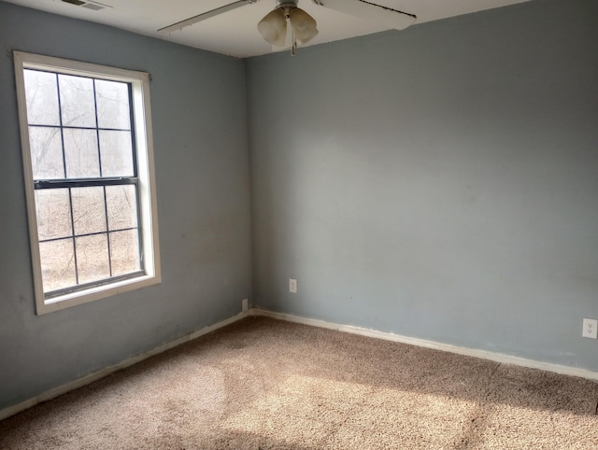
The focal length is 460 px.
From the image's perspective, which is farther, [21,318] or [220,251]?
[220,251]

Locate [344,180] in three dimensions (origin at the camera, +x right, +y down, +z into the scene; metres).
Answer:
(0.35, -0.34, 3.55)

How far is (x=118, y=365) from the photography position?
3.08 m

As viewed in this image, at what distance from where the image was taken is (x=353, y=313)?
3646mm

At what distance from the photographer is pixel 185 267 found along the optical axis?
11.5 feet

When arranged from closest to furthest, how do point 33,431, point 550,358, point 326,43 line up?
1. point 33,431
2. point 550,358
3. point 326,43

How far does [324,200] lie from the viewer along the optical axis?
3666 mm

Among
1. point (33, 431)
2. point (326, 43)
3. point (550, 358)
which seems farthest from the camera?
point (326, 43)

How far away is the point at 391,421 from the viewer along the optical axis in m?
2.40

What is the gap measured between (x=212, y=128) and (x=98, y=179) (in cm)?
104

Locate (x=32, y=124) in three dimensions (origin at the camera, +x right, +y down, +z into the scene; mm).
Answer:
(-1540, -580, 2637)

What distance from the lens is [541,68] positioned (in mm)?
2750

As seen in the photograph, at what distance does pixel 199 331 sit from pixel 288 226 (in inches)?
44.3

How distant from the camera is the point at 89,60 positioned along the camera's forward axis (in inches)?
111

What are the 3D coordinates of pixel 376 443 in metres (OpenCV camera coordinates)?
(0.37, 1.06, 2.21)

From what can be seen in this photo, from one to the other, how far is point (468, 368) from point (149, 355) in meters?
2.20

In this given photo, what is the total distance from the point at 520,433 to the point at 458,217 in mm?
1382

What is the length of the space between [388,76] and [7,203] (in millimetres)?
2549

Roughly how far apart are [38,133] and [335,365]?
7.70 feet

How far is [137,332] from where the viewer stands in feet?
10.5

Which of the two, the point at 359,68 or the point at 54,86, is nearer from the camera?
the point at 54,86

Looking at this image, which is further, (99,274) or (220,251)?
(220,251)

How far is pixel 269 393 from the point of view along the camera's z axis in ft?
8.92
